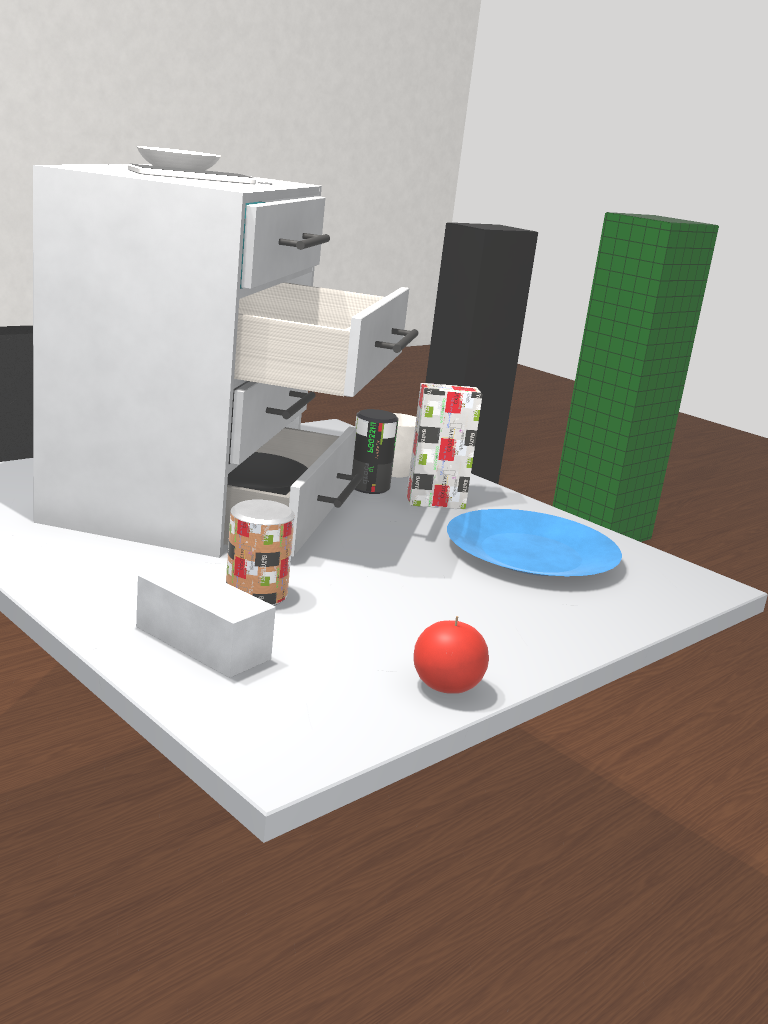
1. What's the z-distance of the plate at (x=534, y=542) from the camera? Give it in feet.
4.9
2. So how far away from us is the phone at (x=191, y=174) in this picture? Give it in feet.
4.3
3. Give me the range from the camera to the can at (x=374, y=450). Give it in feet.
5.3
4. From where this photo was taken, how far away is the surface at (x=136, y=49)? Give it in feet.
15.6
